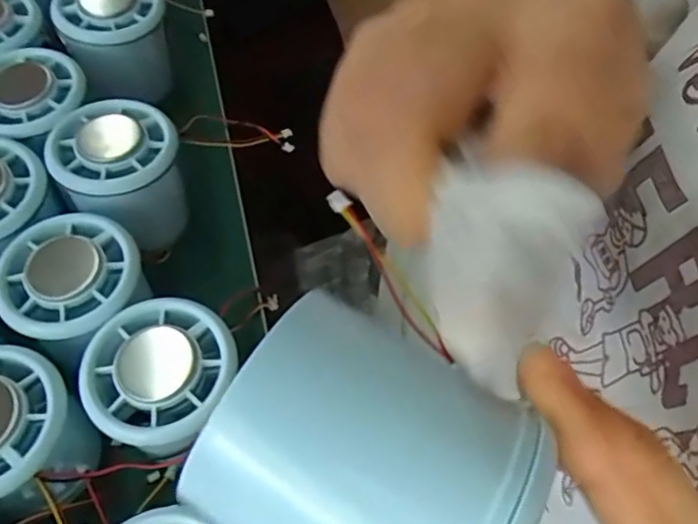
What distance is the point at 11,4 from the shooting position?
0.337 m

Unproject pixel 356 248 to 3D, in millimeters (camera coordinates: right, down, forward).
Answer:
(6, -10, 491)

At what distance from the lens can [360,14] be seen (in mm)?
606

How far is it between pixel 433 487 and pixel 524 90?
0.074m

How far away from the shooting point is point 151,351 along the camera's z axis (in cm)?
23.1

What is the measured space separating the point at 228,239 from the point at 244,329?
0.214ft

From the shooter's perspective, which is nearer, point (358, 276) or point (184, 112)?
point (184, 112)

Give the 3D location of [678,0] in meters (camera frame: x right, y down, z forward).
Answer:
(0.146, -0.116, 0.273)

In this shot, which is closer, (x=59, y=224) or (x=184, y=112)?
(x=59, y=224)

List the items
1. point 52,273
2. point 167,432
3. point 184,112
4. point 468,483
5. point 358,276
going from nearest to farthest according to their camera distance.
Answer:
1. point 468,483
2. point 167,432
3. point 52,273
4. point 184,112
5. point 358,276

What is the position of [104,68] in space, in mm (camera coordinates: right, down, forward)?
(-133, -105, 335)

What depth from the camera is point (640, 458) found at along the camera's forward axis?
114mm

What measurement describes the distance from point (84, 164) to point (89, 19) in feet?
0.325

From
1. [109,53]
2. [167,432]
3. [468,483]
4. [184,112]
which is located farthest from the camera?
[184,112]

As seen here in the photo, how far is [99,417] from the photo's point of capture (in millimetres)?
219

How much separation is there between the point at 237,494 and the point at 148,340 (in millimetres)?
133

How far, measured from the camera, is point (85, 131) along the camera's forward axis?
28.2 cm

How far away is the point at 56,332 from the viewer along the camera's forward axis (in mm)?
238

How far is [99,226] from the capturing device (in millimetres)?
263

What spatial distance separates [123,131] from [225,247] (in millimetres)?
83

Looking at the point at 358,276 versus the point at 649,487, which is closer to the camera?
the point at 649,487

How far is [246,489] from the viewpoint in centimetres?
11.3

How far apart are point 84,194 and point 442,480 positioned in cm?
21.8
